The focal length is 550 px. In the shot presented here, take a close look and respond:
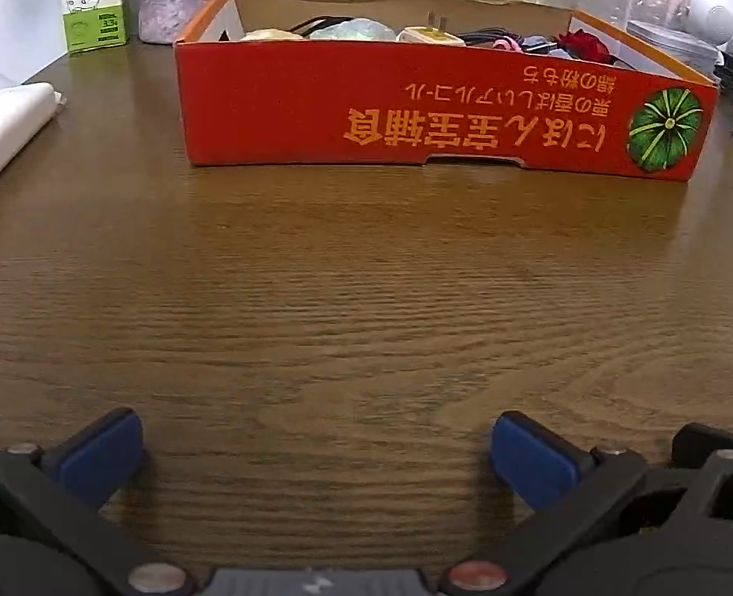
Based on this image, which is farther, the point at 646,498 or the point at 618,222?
the point at 618,222

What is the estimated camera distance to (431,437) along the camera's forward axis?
164mm

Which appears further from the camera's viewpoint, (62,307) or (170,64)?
(170,64)

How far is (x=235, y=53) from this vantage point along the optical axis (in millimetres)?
244

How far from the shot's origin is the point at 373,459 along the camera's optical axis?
0.515 feet

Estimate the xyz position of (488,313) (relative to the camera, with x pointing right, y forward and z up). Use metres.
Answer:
(0.047, 0.211, -0.006)

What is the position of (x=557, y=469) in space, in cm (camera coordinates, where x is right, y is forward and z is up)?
(4.2, 11.0, -3.7)

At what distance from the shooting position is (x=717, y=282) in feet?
0.793

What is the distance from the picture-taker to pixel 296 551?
0.132 metres

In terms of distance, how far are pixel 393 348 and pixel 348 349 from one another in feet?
0.052

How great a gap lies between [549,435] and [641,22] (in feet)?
2.095

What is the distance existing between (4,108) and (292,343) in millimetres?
285

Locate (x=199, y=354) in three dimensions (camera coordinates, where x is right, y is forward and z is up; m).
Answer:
(-0.057, 0.183, -0.020)

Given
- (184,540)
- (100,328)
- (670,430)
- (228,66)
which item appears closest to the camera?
(184,540)

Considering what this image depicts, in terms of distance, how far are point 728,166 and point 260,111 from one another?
14.48 inches

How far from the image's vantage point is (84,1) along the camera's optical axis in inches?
19.57

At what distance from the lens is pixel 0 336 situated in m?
0.181

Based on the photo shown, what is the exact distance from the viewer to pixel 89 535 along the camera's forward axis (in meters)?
0.065

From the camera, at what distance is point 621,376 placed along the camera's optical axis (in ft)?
0.619

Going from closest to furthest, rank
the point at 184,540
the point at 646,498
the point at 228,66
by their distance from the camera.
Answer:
1. the point at 646,498
2. the point at 184,540
3. the point at 228,66

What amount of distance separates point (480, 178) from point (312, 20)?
256 mm

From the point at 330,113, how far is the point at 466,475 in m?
0.196

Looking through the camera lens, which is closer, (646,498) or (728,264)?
(646,498)
